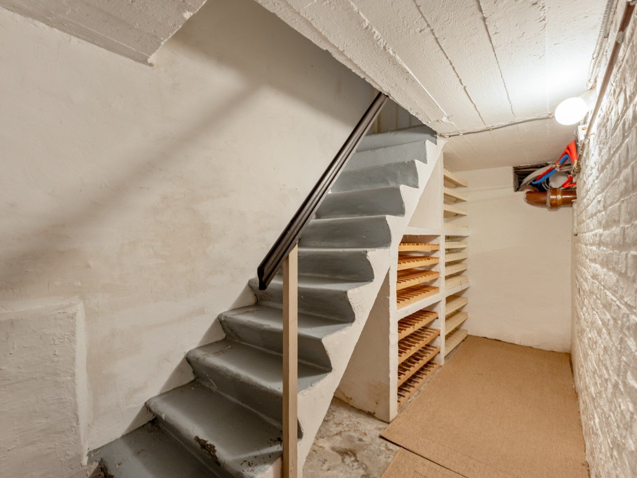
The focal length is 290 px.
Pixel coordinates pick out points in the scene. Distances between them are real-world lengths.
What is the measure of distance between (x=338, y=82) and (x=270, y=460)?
293 centimetres

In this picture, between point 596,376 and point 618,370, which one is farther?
point 596,376

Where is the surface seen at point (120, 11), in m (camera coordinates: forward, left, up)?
(1.15, 0.77, 0.88)

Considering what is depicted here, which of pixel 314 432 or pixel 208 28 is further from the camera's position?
pixel 208 28

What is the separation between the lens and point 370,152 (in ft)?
9.22

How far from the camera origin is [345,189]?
8.62ft

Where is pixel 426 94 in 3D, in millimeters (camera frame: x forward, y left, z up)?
(1889, -703, 938)

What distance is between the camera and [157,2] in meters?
1.10

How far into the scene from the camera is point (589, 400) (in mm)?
1573

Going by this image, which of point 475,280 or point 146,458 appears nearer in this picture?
point 146,458

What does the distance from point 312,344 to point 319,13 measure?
1.49 m

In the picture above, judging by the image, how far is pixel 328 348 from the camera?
1396 mm

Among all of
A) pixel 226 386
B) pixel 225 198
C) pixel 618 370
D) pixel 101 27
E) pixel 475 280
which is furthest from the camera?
pixel 475 280

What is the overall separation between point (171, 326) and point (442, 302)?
7.79 feet

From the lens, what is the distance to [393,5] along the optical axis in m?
1.19

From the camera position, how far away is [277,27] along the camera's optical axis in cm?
226

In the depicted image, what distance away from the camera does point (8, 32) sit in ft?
3.87

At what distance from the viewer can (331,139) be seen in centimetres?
271

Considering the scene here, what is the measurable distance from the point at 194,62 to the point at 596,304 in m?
2.54

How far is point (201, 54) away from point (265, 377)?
1.89 meters

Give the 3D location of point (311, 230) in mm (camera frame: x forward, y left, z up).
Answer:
(2294, 52, 69)

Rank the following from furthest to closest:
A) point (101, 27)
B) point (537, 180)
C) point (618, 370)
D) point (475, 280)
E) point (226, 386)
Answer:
point (475, 280), point (537, 180), point (226, 386), point (101, 27), point (618, 370)

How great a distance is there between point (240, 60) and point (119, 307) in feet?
5.60
